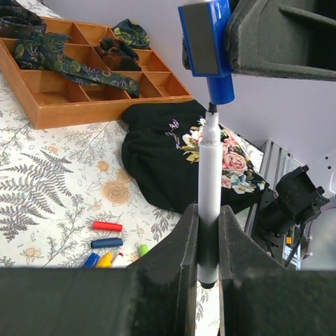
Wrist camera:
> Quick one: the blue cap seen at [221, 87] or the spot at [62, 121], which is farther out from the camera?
spot at [62, 121]
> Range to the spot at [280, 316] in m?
0.03
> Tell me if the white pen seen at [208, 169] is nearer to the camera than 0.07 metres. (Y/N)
N
